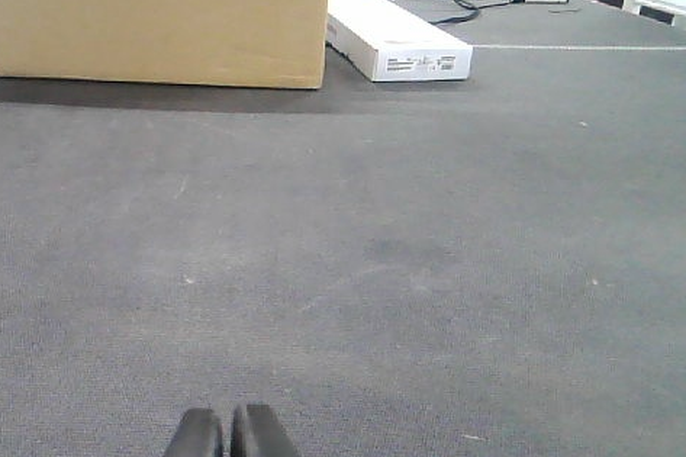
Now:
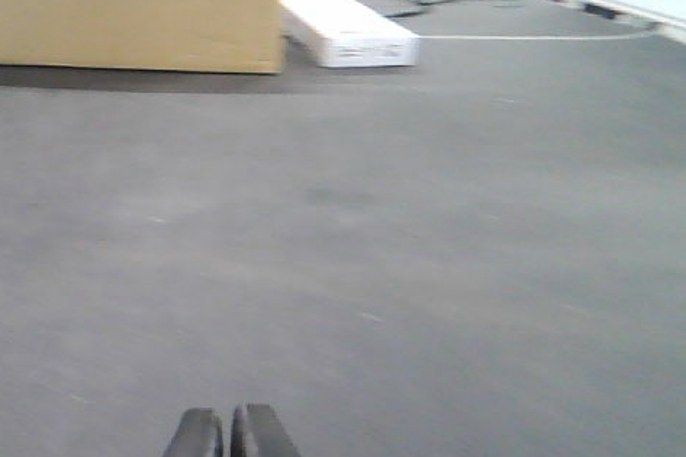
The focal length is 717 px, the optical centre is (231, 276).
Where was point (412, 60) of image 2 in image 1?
[468, 73]
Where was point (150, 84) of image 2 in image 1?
[180, 102]
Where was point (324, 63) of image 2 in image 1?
[370, 76]
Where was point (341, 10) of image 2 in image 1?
[387, 18]
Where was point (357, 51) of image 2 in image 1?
[407, 63]
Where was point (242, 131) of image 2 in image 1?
[286, 161]
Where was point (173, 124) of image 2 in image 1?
[206, 151]
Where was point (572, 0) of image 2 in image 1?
[633, 5]
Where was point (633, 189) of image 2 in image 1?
out of view
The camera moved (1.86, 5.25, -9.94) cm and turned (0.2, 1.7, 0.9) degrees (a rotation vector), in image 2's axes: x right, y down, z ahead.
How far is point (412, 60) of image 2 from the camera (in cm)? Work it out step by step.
Same point in image 1: (468, 73)
Lens distortion: small
With the camera's turn undone = (468, 73) rotated by (-0.2, -1.7, -0.9) degrees = (441, 74)
Disparity in x = 441 − 412 = 29 px
Pixels from centre = 441 − 231 = 210 px
Depth = (focal length × move right − pixels from centre × move ahead) ÷ disparity = (717 × 1.86 − 210 × (-9.94)) ÷ 29 = (1333.62 − (-2087.4)) ÷ 29 = 3421.02 ÷ 29 = 118.0 cm
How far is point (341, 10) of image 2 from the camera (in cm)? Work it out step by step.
Same point in image 1: (387, 18)
Lens distortion: small
With the camera's turn undone = (387, 18) rotated by (-0.2, -1.7, -0.9) degrees = (361, 20)
Disparity in x = 361 − 341 = 20 px
Pixels from centre = 361 − 231 = 130 px
Depth = (focal length × move right − pixels from centre × move ahead) ÷ disparity = (717 × 1.86 − 130 × (-9.94)) ÷ 20 = (1333.62 − (-1292.2)) ÷ 20 = 2625.82 ÷ 20 = 131.3 cm
